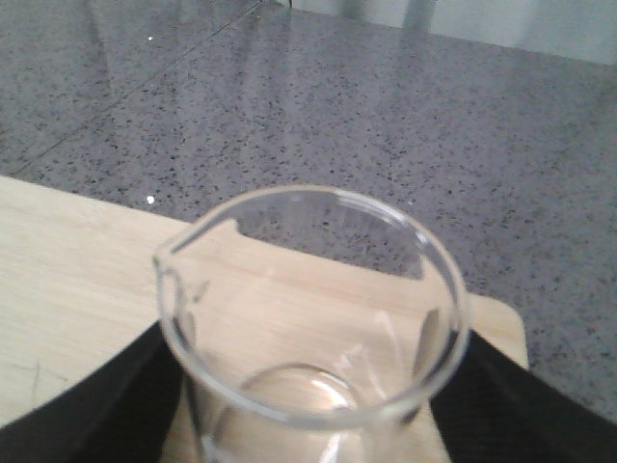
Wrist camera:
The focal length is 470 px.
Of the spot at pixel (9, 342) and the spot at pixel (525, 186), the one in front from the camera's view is the spot at pixel (9, 342).
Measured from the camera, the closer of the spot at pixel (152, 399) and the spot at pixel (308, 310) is the spot at pixel (152, 399).
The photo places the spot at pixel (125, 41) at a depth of 0.348 meters.
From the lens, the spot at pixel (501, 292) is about 0.185 meters away.
